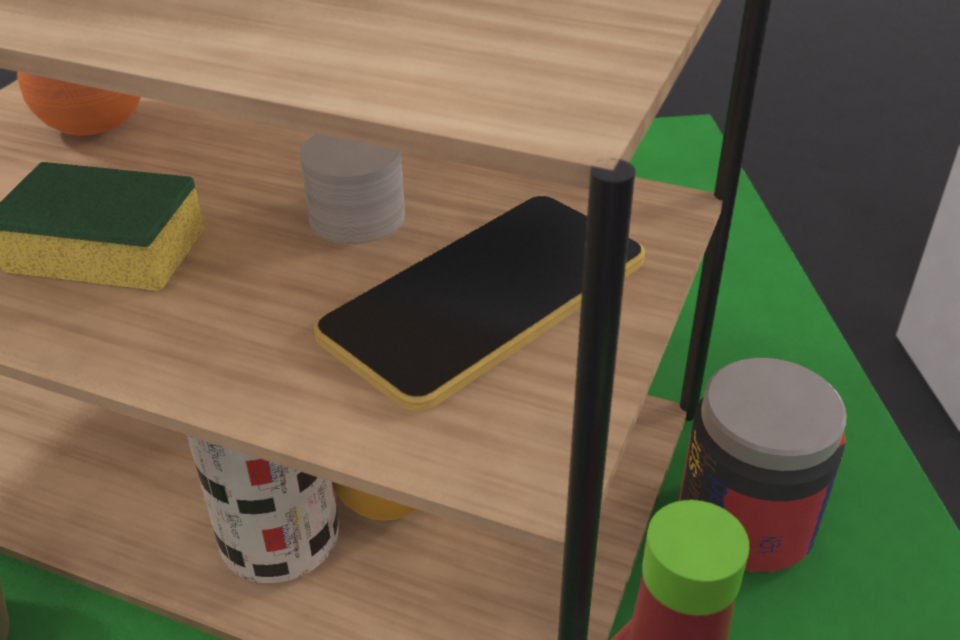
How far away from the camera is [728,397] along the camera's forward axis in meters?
0.537

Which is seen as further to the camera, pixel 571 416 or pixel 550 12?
pixel 571 416

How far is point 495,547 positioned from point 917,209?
6.179 ft

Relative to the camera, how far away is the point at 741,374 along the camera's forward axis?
0.551 meters

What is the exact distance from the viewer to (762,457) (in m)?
0.512

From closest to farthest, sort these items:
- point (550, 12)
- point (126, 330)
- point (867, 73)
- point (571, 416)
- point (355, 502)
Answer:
point (550, 12) < point (571, 416) < point (126, 330) < point (355, 502) < point (867, 73)

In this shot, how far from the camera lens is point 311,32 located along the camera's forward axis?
34.1cm

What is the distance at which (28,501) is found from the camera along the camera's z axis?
1.987 ft

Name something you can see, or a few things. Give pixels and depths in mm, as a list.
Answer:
- cylinder (352,189): 504 mm
- phone (465,304): 474 mm

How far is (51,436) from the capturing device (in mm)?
646

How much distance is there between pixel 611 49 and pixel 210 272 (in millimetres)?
261

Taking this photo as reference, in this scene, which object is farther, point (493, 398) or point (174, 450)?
point (174, 450)

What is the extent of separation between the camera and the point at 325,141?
526mm

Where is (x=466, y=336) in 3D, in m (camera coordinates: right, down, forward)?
(-0.006, 0.007, 0.456)

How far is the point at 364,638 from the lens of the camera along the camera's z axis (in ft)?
1.745

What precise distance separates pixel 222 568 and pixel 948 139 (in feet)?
7.514

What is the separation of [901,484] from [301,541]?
14.25 inches

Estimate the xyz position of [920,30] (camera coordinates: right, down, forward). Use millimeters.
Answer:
(1246, -819, 2866)
